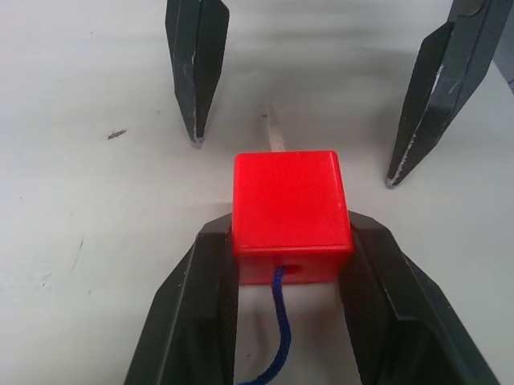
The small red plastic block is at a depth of 78 mm.
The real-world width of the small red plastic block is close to 29 mm.
